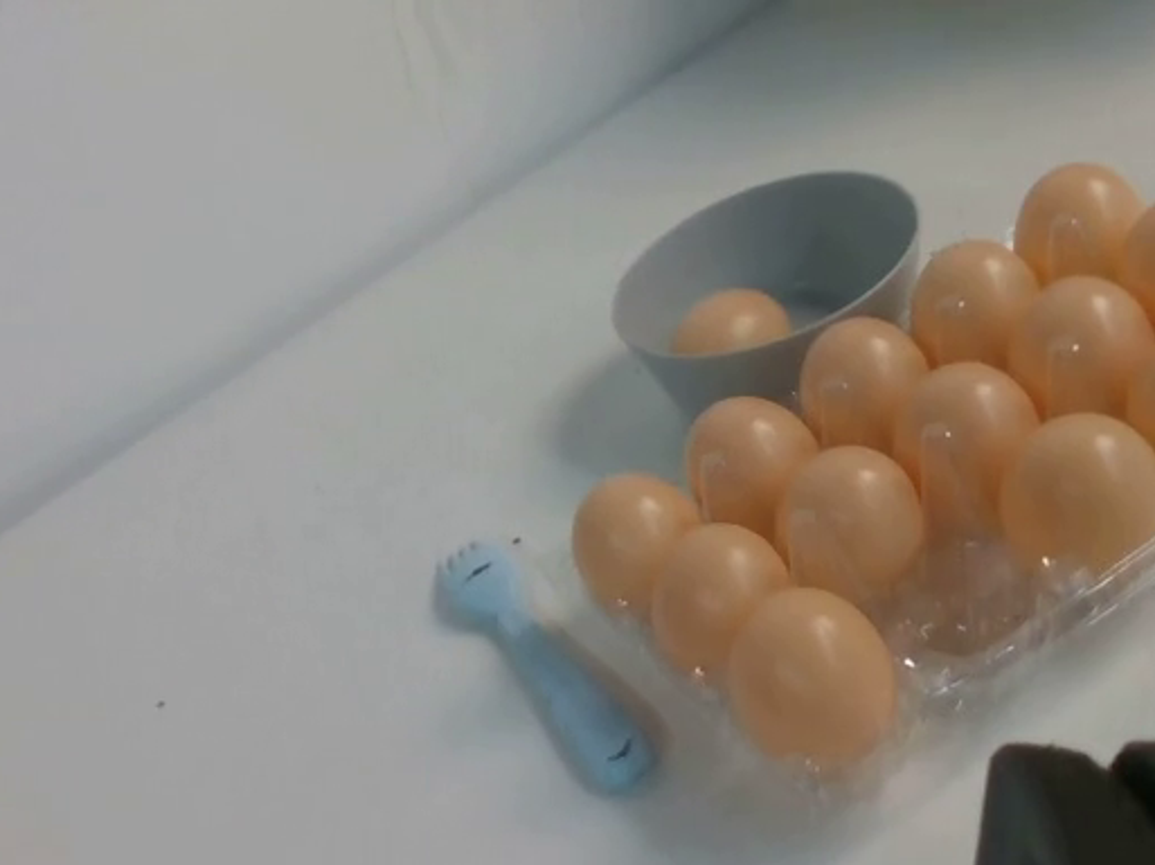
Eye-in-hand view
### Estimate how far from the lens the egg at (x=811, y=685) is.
Approximately 33 cm.

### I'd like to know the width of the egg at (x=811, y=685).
Approximately 4 cm.

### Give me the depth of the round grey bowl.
Approximately 56 cm.

